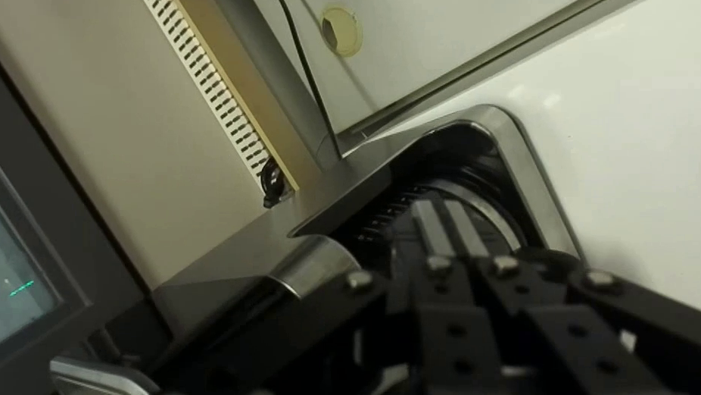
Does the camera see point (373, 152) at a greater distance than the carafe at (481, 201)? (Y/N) Y
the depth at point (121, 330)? 35.7 centimeters
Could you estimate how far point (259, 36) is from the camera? 78.6 centimeters
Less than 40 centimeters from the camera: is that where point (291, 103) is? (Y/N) N
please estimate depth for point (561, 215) 48.1 centimeters
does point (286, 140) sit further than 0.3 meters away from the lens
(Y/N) Y
